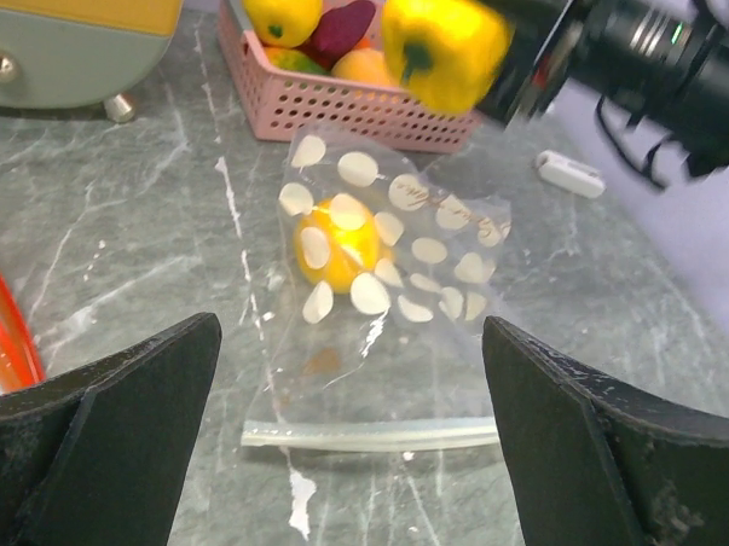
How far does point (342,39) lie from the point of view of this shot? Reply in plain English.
Somewhere near 504 millimeters.
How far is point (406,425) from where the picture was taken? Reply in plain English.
324 millimeters from the camera.
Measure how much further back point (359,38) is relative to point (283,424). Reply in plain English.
About 221 millimeters further away.
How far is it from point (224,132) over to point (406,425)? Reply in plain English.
Roughly 326 millimeters in a straight line.
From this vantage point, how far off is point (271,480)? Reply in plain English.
That's 285 millimeters.
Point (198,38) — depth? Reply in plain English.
Estimated at 548 millimeters.
